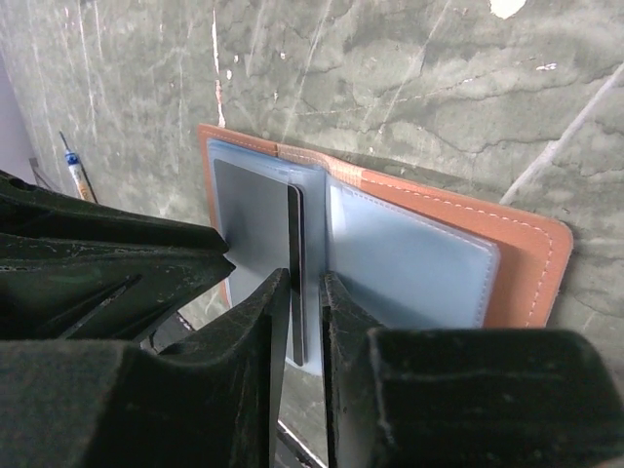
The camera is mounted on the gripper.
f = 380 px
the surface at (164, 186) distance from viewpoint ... 24.7 cm.
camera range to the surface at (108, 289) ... 14.3 cm.
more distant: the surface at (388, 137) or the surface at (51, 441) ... The surface at (388, 137).
